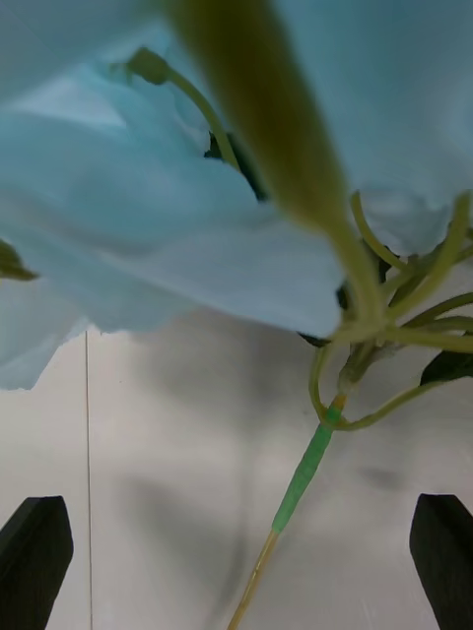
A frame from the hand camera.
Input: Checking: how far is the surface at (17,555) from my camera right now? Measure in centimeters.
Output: 7.6 centimeters.
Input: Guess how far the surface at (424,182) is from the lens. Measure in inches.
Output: 3.4 inches.
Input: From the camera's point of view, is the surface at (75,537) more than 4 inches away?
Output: Yes.
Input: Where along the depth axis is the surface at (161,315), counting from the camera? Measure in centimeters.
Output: 11.1 centimeters.
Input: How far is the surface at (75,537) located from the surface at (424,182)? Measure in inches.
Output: 6.4 inches.
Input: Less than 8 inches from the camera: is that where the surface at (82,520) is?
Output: Yes.
